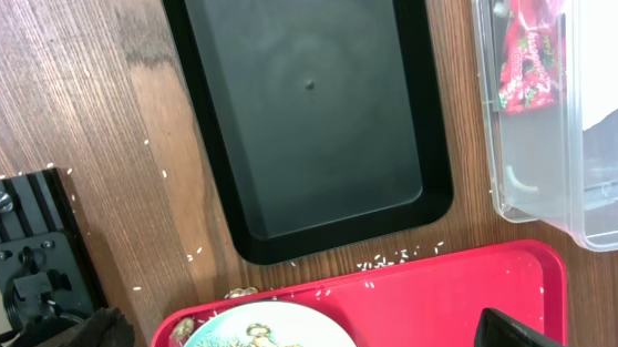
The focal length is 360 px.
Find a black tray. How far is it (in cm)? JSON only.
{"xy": [309, 71], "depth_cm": 30.8}
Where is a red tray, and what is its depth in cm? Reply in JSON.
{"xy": [405, 306], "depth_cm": 36.1}
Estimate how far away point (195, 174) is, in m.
0.319
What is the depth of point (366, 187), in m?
0.333
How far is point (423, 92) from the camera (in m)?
0.319
